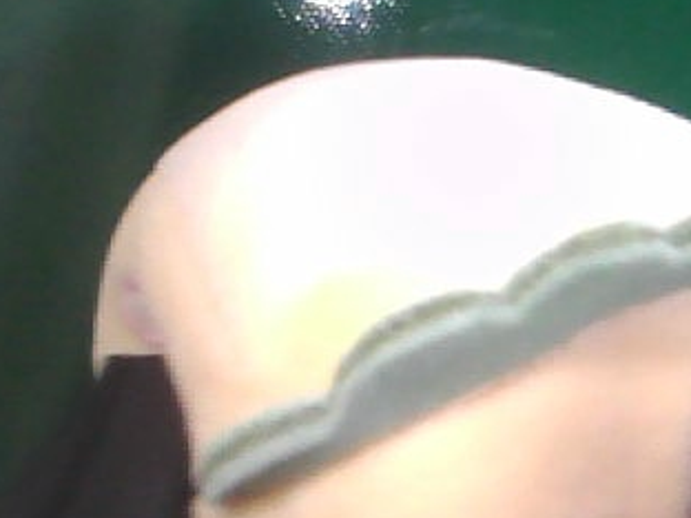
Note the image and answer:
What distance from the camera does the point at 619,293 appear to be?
0.289ft

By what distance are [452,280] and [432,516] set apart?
18 mm

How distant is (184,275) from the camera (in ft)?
0.325

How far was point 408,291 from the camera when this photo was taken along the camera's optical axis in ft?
0.290

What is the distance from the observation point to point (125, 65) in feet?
0.641

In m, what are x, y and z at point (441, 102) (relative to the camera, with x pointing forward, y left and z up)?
(0.102, -0.009, 0.015)

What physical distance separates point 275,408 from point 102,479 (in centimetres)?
1.4

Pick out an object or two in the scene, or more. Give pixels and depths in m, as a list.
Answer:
- yellow fruit (448, 377): 0.086 m

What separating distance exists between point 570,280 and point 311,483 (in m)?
0.025

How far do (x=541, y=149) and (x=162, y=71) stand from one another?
113mm

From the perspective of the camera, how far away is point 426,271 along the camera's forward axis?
0.089 metres

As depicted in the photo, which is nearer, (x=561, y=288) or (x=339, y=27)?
(x=561, y=288)

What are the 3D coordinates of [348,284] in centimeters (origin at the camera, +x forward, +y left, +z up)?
(9.0, 0.0, -0.2)

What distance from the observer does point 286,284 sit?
0.303 feet

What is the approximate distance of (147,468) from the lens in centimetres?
9.1

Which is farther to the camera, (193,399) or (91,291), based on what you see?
(91,291)

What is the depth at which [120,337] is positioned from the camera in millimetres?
109
